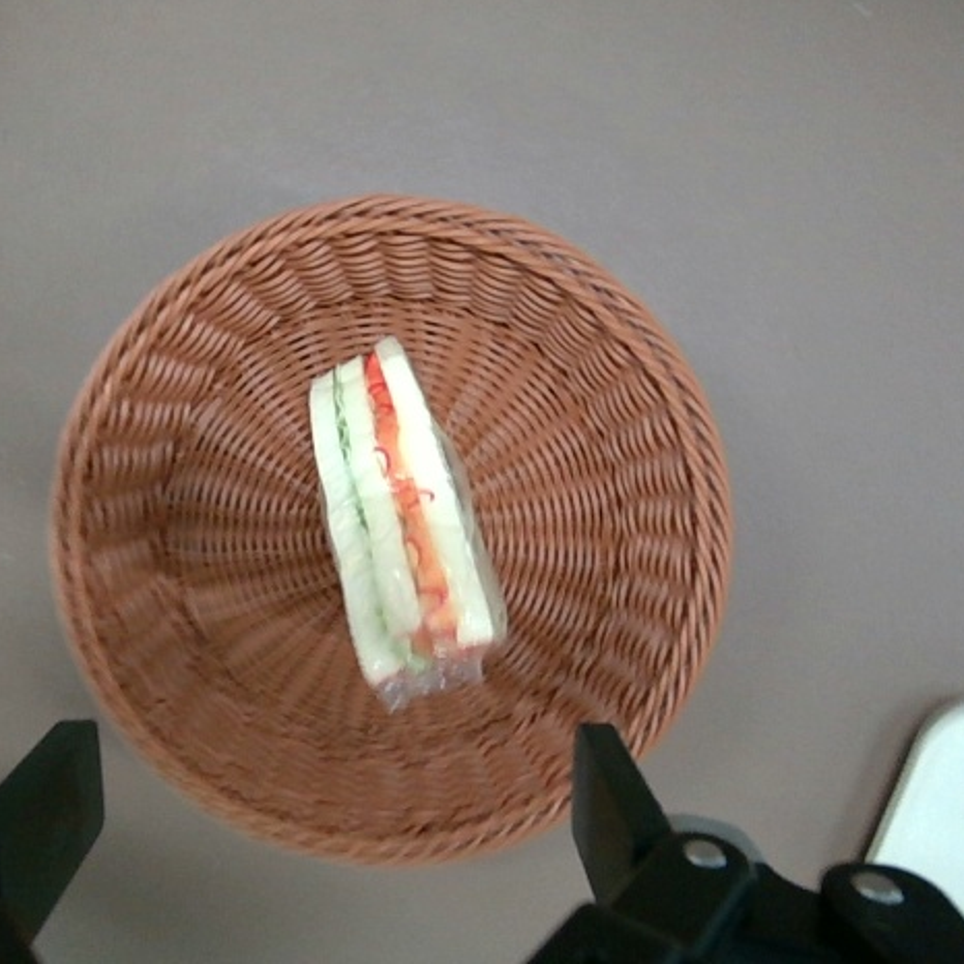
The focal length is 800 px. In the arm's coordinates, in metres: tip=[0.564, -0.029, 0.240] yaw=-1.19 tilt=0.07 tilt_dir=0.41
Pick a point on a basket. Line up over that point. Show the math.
Basket: at (199, 383)
Spot straight below the gripper: (367, 594)
Error right in the picture ≈ -0.081 m
Error up in the picture ≈ 0.078 m
Picture right, in the arm's axes = (cos(yaw), sin(yaw)) = (cos(-1.19), sin(-1.19)) = (0.372, -0.928)
Picture up, in the arm's axes = (-sin(yaw), cos(yaw)) = (0.928, 0.372)
Move = error right × picture right + error up × picture up = -0.081 × (0.372, -0.928) + 0.078 × (0.928, 0.372) = (0.042, 0.104) m
Target = tip + move = (0.564, -0.029) + (0.042, 0.104) = (0.606, 0.075) m
Distance to move = √(0.042² + 0.104²) = 0.112 m
Lined up already (within 0.02 m)? 0.112 ≥ 0.02, so no
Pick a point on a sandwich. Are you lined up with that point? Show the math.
Sandwich: at (402, 524)
Spot straight below the gripper: (367, 594)
Error right in the picture ≈ 0.012 m
Error up in the picture ≈ 0.023 m
Picture right, in the arm's axes = (cos(yaw), sin(yaw)) = (cos(-1.19), sin(-1.19)) = (0.372, -0.928)
Picture up, in the arm's axes = (-sin(yaw), cos(yaw)) = (0.928, 0.372)
Move = error right × picture right + error up × picture up = 0.012 × (0.372, -0.928) + 0.023 × (0.928, 0.372) = (0.026, -0.003) m
Target = tip + move = (0.564, -0.029) + (0.026, -0.003) = (0.590, -0.032) m
Distance to move = √(0.026² + (-0.003)²) = 0.026 m
Lined up (within 0.02 m)? 0.026 ≥ 0.02, so no
